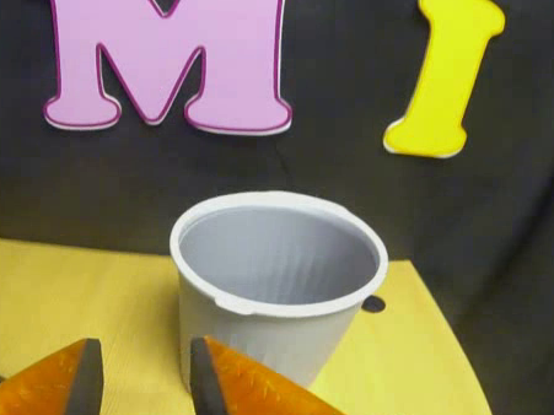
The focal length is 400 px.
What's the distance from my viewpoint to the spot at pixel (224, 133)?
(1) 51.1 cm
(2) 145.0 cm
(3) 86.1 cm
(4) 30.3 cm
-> (1)
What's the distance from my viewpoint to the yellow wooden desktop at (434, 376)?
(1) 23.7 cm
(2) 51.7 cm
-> (2)
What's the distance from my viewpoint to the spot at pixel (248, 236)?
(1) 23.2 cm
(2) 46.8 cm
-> (2)
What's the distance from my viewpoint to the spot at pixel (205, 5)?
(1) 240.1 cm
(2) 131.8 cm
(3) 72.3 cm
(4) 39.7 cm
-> (4)
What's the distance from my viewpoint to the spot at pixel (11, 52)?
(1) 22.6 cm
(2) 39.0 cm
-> (2)
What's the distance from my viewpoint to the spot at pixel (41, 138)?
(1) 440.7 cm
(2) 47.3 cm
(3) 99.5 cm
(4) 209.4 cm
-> (2)
